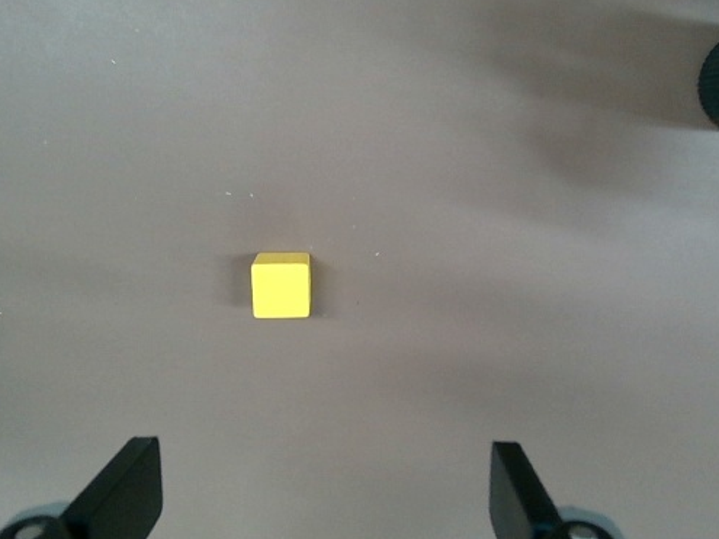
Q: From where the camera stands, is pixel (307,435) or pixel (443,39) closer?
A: Pixel (443,39).
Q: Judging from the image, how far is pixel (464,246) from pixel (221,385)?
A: 28.0cm.
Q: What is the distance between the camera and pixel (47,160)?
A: 50.7cm.
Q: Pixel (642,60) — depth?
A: 51.5cm.
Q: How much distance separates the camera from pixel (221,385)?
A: 57.1cm.
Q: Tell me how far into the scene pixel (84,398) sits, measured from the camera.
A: 56.6cm.
